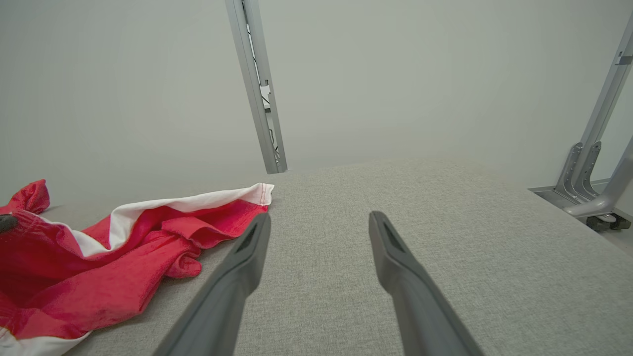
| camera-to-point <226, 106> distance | 25 inches |
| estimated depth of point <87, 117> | 25 inches |
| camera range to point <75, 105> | 24 inches |
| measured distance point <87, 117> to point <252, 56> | 19 inches |
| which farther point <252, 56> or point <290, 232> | point <252, 56> |
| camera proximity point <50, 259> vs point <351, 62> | point <50, 259> |
